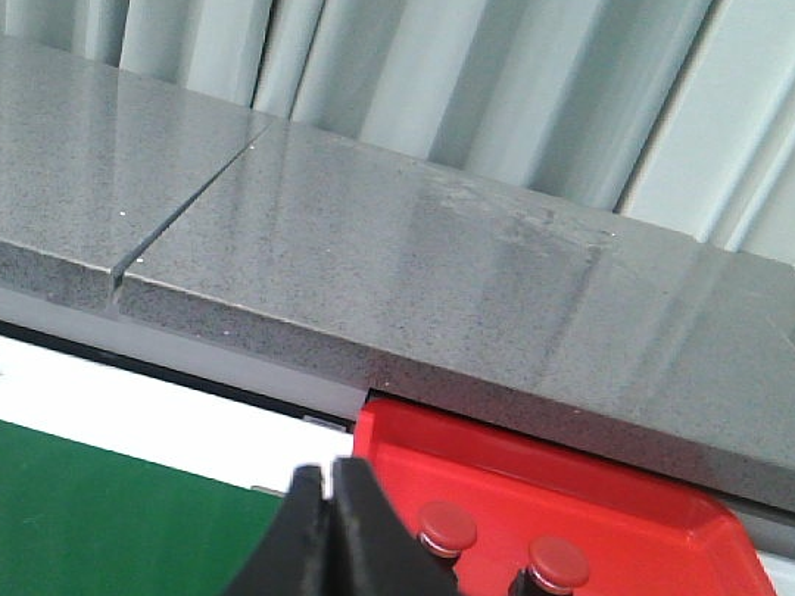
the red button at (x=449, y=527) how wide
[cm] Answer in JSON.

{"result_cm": 3.8}

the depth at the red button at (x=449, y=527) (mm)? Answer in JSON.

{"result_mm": 452}

